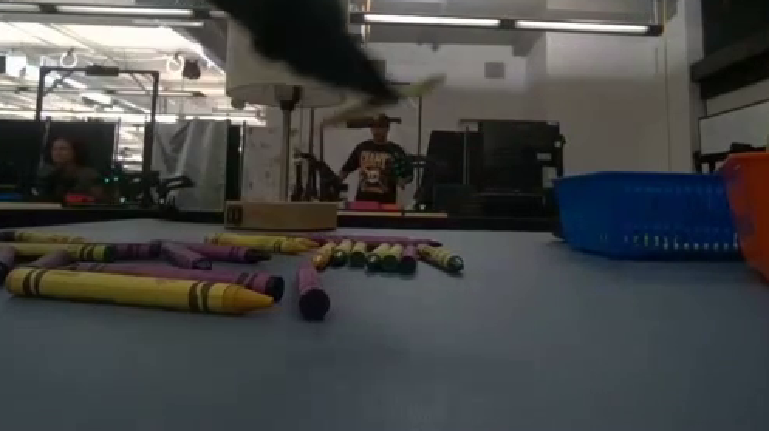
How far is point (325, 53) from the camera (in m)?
0.32
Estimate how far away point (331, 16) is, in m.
0.31
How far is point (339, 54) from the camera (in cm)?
32.1
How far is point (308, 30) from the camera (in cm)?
30.5
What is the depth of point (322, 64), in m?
0.32
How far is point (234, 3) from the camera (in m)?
0.24
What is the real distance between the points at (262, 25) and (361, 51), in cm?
7.2
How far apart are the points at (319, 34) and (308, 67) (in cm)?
2.3
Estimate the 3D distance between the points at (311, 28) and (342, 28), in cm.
2.0
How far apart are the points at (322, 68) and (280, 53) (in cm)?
2.9
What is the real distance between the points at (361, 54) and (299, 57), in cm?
3.9
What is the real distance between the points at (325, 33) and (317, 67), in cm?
2.3
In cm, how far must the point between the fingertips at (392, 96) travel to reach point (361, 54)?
3.5
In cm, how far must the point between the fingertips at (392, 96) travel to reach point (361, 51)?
3.6
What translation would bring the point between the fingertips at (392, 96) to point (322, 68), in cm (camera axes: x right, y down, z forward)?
-4.3, -1.5, -2.1
